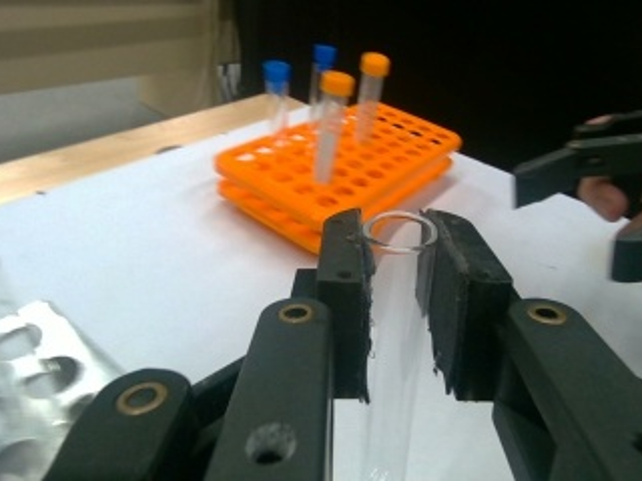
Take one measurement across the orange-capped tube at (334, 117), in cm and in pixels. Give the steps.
Physical size ≈ 8.0 cm
Opposite edges: (329, 180), (338, 72)
Apparent size = √((338 - 329)² + (180 - 72)²) = 108 px
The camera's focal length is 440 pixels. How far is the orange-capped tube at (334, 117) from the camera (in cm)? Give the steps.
Depth = focal length · physical size / apparent size = 440 · 8.0 / 108 = 32.6 cm
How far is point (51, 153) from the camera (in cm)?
44.5
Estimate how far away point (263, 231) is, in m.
0.363
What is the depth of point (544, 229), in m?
0.434
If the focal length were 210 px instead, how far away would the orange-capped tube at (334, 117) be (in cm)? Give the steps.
Depth = focal length · physical size / apparent size = 210 · 8.0 / 108 = 15.6 cm
